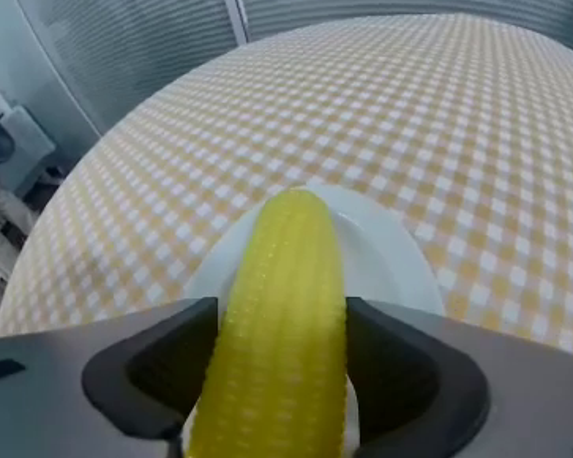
Prompt: Under 2 inches from the camera, the corn cob at pixel (288,272)? (yes/no)
Response: no

Prompt: What's the distance from my viewpoint to point (179,217), in inches?
Response: 6.8 inches

Prompt: For the log: distance between the white plate at pixel (395,250) and the corn cob at pixel (288,272), in inches?
Response: 2.3 inches

